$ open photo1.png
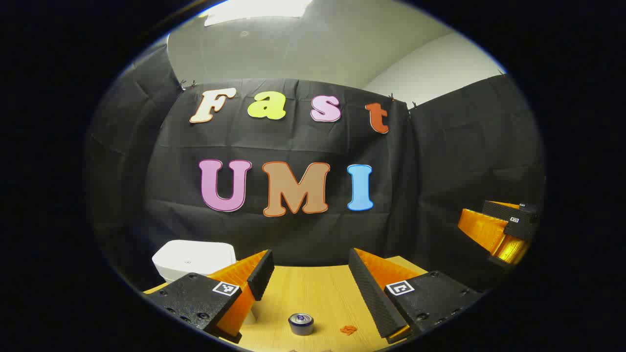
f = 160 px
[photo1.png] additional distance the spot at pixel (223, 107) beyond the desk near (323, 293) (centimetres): 30.3
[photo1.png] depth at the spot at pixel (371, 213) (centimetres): 75.1
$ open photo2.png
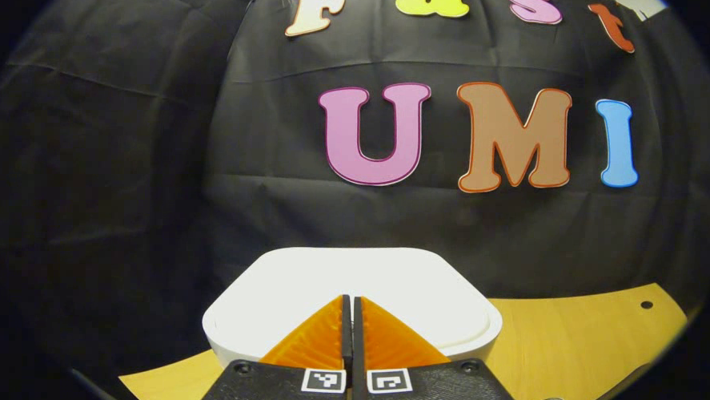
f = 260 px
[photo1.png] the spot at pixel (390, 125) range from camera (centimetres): 84.8
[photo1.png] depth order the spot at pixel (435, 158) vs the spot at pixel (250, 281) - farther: spot at pixel (435, 158)
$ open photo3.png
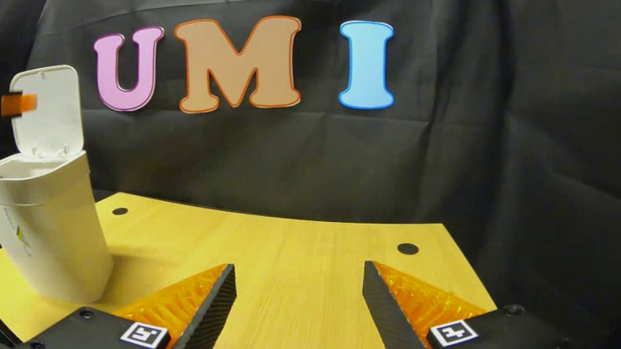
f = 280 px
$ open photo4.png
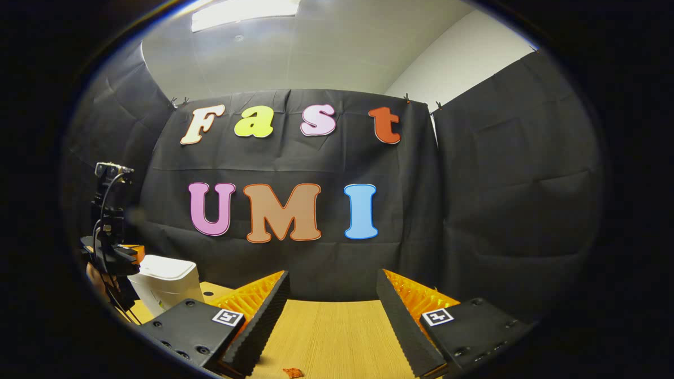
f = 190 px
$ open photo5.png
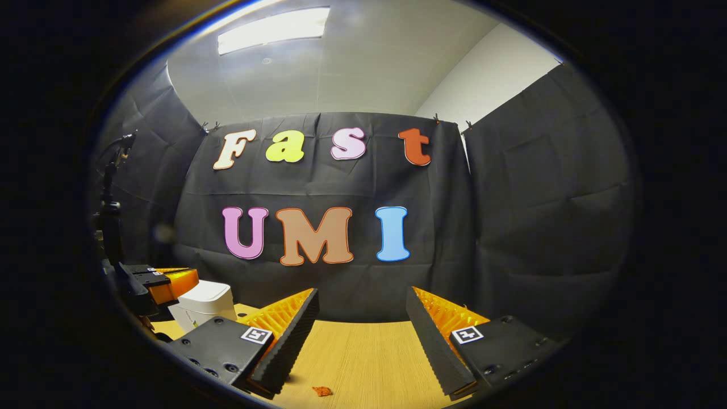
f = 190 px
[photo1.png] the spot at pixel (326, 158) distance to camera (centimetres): 78.7
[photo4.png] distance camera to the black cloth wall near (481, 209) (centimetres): 64.1
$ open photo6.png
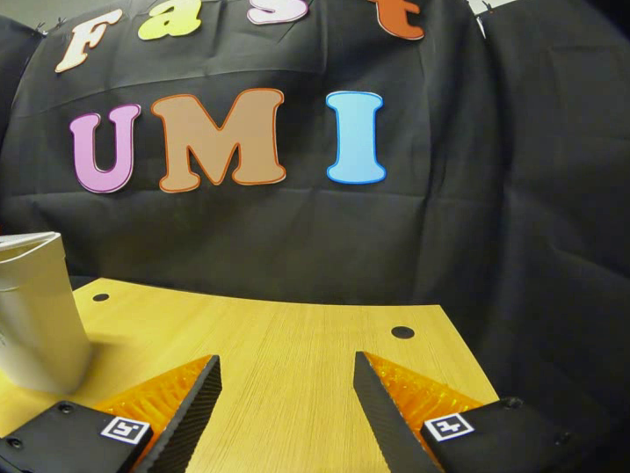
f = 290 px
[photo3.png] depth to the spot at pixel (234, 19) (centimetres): 64.4
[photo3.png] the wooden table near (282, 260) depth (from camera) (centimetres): 58.2
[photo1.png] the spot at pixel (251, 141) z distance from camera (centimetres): 73.1
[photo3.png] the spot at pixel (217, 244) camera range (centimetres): 62.4
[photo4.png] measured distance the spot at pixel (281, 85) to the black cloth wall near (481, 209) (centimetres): 271.3
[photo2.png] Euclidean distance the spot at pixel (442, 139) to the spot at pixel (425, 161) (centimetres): 7.3
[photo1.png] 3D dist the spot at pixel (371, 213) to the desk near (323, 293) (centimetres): 50.6
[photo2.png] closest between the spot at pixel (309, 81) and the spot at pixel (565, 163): spot at pixel (565, 163)
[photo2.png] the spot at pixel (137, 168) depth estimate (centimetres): 46.1
